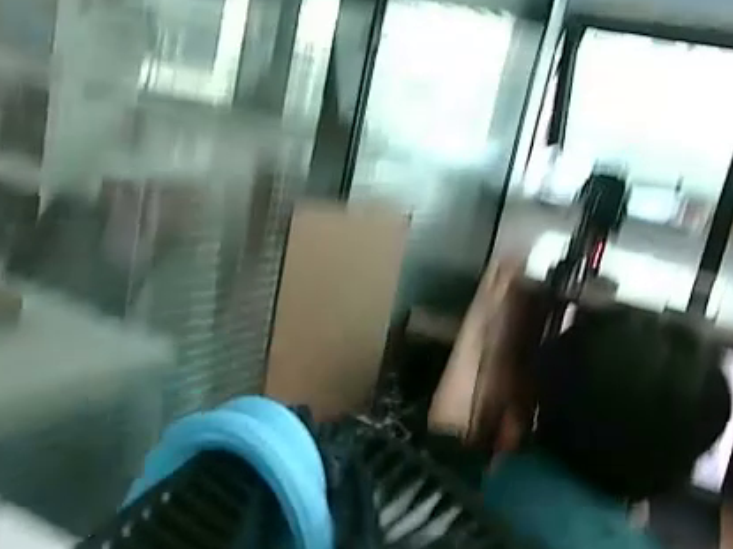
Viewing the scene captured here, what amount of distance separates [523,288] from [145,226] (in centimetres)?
56.3

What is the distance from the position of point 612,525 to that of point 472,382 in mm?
379

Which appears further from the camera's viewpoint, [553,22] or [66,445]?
[553,22]

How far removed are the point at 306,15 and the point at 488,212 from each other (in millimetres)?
927

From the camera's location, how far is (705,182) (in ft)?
6.628

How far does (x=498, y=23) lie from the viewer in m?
1.675

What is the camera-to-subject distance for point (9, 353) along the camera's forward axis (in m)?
0.879

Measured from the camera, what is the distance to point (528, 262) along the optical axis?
3.989 ft

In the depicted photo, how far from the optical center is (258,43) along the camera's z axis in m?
1.066

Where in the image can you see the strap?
(309, 507)

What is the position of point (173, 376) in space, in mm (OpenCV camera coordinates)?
(-270, 144, 1109)

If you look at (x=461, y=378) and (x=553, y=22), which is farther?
(x=553, y=22)

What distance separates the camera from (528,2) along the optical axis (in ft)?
5.851

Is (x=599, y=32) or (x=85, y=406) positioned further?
(x=599, y=32)

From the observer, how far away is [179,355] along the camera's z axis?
3.637 feet

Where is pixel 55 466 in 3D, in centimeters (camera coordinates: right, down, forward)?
(-38.6, 23.9, 97.8)

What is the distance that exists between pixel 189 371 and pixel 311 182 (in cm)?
35.1

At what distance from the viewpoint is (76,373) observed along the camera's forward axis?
0.968 meters
